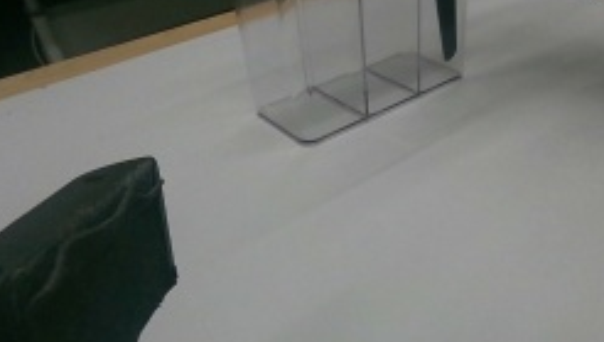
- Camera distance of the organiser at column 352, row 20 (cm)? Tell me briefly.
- Estimated at 27.8 centimetres.
